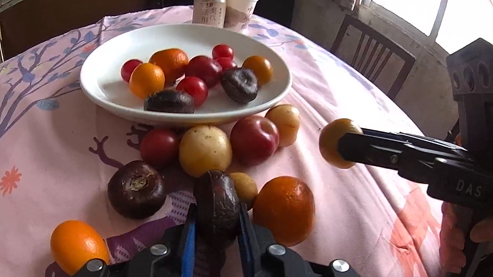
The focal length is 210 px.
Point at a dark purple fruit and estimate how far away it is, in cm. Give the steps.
Location: (218, 206)
Edges: (196, 209), (239, 205)
Size in pixels = √((239 − 196)² + (209 − 205)²) = 43 px
True size ≈ 2.3 cm
Distance = focal length × true size / size in pixels = 210 × 2.3 / 43 = 11.2 cm
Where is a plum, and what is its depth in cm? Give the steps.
Location: (254, 140)
Edges: (250, 116), (259, 164)
Size in pixels = √((259 − 250)² + (164 − 116)²) = 49 px
True size ≈ 3.9 cm
Distance = focal length × true size / size in pixels = 210 × 3.9 / 49 = 16.7 cm
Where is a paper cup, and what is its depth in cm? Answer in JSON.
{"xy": [240, 14], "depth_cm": 35.1}
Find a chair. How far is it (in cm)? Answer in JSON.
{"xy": [373, 56], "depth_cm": 61.2}
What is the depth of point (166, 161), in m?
0.154
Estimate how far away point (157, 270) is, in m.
0.070
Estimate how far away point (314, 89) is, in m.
0.274
